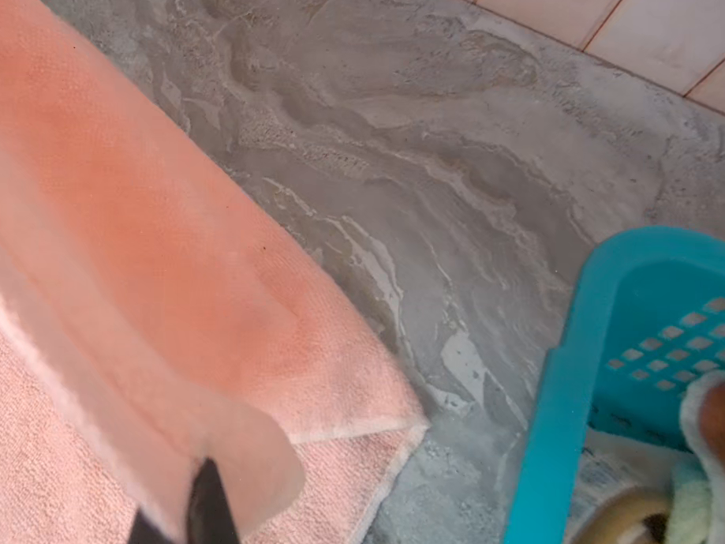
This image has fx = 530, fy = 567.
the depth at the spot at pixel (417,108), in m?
The camera is 0.384 m from the spot at pixel (417,108).

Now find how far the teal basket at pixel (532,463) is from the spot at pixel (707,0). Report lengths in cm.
About 28.3 cm, straight-line.

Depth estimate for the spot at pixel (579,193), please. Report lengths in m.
I'd say 0.382 m.

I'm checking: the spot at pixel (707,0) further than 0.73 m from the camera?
Nope.

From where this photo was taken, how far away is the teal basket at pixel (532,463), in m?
The teal basket at pixel (532,463) sits about 0.231 m away.

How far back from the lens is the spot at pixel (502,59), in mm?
Somewhere near 402 mm.

